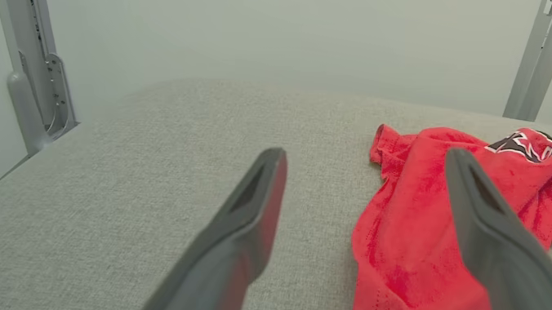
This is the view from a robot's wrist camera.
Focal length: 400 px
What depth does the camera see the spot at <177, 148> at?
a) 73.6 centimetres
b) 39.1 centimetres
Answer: b
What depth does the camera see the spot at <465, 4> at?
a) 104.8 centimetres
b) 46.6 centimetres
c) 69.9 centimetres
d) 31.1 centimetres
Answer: c
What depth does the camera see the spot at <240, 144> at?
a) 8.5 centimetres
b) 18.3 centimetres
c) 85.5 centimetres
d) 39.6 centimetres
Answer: d
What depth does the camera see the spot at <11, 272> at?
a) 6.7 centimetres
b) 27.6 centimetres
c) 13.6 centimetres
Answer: b
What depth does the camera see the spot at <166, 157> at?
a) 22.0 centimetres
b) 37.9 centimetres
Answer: b
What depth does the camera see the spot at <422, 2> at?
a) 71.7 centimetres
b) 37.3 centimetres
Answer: a
